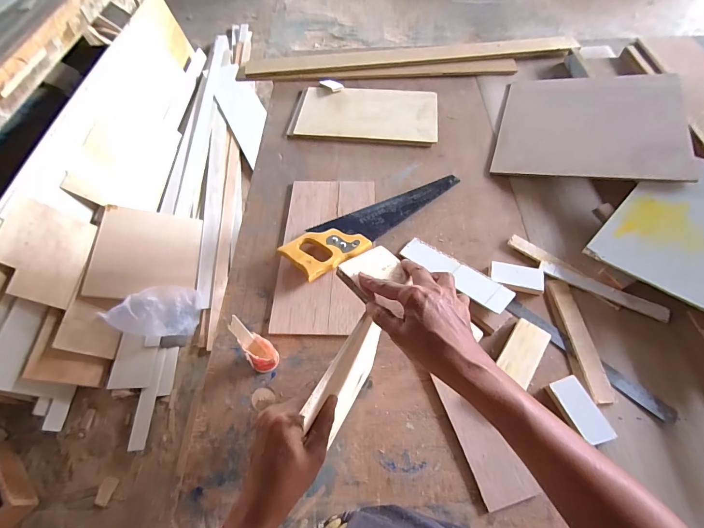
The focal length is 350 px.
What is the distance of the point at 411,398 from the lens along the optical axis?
53.0 centimetres

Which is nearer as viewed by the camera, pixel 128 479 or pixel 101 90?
pixel 128 479

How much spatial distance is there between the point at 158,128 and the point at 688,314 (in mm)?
2305

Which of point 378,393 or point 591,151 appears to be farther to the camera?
point 591,151

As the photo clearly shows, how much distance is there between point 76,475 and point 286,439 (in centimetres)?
140.2

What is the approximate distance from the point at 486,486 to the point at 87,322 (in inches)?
57.81

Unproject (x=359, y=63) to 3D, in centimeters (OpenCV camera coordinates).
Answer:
(2.4, -59.8, 104.5)

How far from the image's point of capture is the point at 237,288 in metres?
0.636

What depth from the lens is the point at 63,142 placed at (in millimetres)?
1491

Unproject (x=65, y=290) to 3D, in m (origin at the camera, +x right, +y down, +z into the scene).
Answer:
(-1.081, 0.101, 1.321)

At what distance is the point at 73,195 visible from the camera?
146.7cm

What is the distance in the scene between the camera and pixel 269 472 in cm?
28.5

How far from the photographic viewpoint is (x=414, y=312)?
30.5 centimetres

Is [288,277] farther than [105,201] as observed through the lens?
No

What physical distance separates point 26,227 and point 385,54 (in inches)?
54.30

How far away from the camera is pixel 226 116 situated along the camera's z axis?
2173 millimetres

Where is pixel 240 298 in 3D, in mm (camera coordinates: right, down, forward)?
(-199, 62, 624)

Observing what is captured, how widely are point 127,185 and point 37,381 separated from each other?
0.917 meters

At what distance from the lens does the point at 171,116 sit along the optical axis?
6.808 ft

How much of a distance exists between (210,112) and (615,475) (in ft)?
8.079

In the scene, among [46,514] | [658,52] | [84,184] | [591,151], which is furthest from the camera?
[84,184]

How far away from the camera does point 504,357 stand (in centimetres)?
54.8

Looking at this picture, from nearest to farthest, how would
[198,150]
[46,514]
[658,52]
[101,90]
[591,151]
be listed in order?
[591,151], [46,514], [658,52], [101,90], [198,150]
